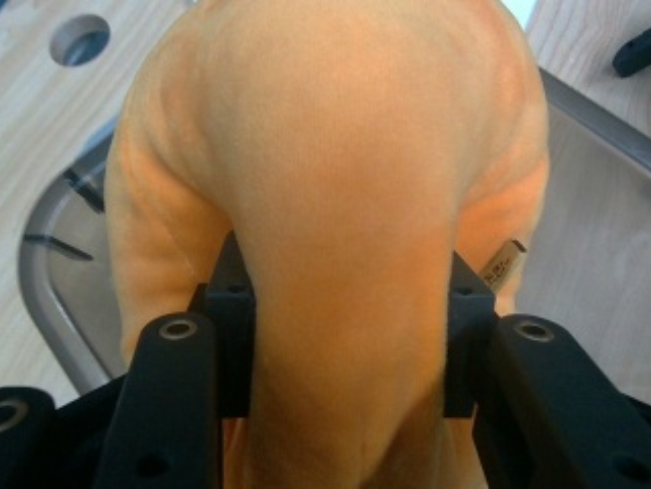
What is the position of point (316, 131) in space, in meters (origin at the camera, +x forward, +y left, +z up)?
(0.070, 0.002, 0.018)

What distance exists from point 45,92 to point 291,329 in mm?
342

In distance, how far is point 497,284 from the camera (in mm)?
117

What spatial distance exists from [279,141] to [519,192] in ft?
0.216

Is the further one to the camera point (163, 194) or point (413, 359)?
point (163, 194)

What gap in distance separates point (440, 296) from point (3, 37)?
0.422 m

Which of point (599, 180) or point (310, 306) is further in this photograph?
point (599, 180)

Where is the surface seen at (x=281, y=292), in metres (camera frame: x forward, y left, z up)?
(0.074, 0.008, -0.008)

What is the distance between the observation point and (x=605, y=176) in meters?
0.268

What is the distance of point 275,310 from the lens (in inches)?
2.96

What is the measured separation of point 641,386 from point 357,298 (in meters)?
0.230

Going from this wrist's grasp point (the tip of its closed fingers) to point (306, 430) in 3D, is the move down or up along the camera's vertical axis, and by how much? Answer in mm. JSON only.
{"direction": "down", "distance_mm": 25}

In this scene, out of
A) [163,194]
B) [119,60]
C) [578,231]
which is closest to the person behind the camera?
[163,194]

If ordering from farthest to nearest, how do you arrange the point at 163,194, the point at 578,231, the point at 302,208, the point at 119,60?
the point at 119,60, the point at 578,231, the point at 163,194, the point at 302,208

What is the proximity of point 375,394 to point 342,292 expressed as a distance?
1.8 cm

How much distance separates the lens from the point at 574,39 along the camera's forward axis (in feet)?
0.979

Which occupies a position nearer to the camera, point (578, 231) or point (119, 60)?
point (578, 231)

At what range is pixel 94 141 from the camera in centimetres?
29.7

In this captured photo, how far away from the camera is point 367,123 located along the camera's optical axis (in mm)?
70

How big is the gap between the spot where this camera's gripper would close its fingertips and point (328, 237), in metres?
0.042

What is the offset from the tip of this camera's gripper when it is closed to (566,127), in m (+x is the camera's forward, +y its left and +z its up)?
(0.166, -0.145, 0.078)

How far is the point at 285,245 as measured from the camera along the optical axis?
0.073 meters

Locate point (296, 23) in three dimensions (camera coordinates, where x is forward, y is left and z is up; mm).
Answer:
(73, 5, 37)

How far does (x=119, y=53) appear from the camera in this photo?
0.322 meters

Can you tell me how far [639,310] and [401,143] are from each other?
0.236 m

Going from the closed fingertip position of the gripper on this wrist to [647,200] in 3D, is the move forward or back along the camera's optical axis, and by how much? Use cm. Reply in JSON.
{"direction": "forward", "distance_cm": 15.0}

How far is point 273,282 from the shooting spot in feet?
0.245
